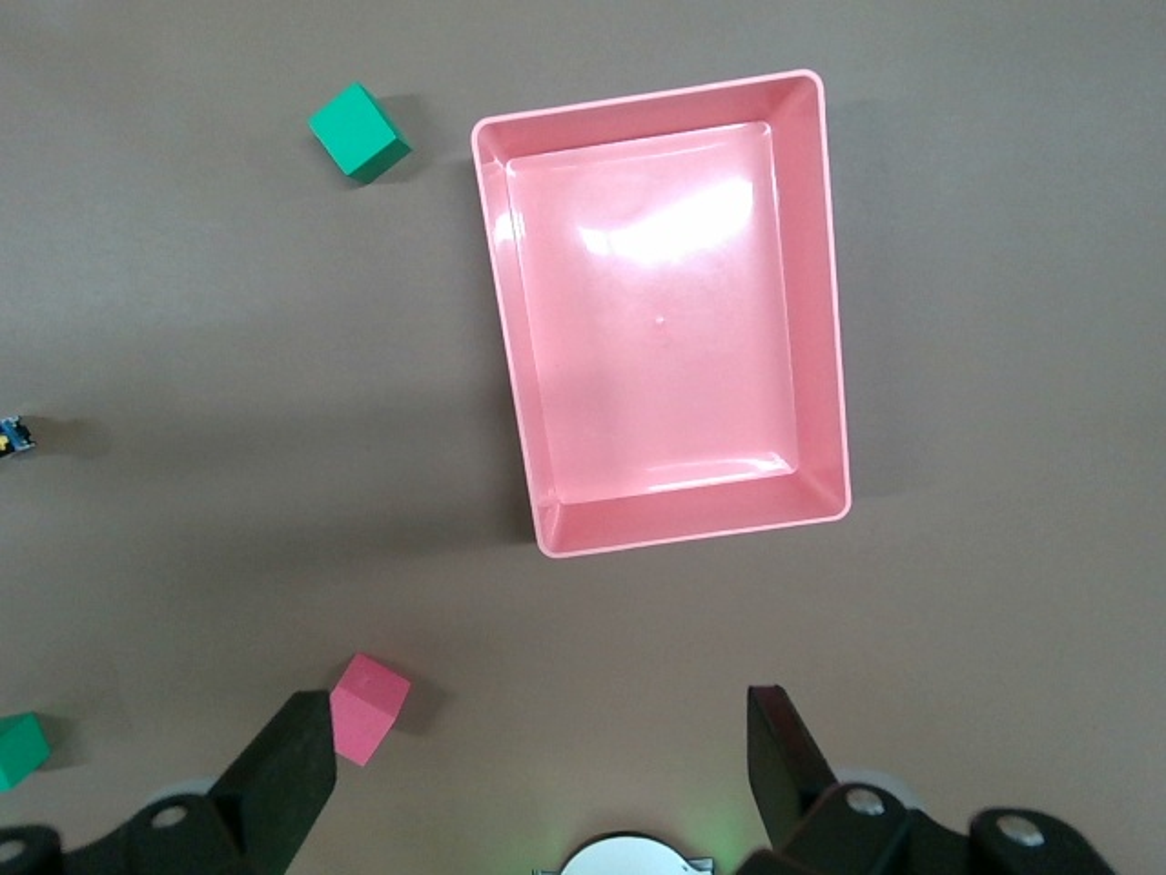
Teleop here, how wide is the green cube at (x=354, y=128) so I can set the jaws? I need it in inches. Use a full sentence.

The width across the green cube at (x=354, y=128) works out to 2.0 in.

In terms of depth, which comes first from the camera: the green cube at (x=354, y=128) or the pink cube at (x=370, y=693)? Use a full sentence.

Of the green cube at (x=354, y=128) and the pink cube at (x=370, y=693), the camera is closer to the green cube.

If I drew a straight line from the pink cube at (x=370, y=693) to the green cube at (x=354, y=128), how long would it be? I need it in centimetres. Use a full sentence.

Taking depth into account, the pink cube at (x=370, y=693) and the green cube at (x=354, y=128) are 47.9 cm apart.

